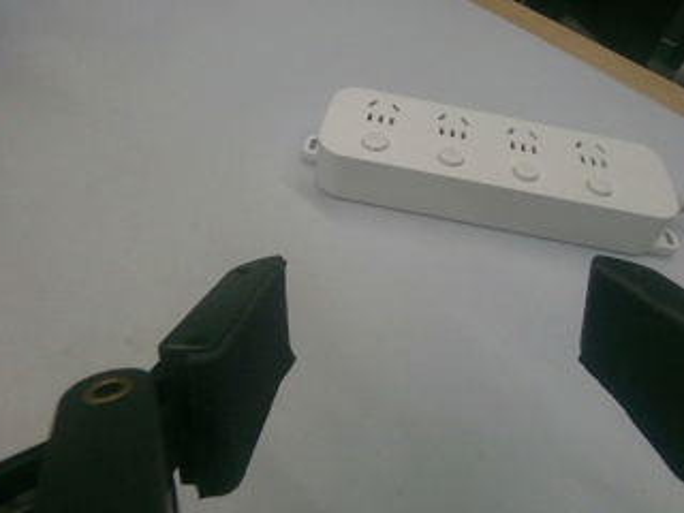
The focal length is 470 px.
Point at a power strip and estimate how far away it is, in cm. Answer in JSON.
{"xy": [424, 157], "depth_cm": 24.6}
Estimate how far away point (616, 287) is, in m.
0.088
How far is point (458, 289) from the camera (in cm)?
23.4
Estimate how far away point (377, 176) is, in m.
0.245
